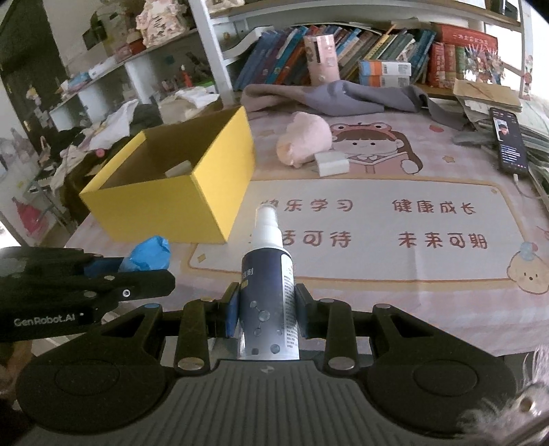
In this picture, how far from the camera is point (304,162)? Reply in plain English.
About 44.1 centimetres.
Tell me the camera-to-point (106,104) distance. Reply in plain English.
107.1 centimetres.
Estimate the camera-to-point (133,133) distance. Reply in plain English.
Maybe 76.7 centimetres.
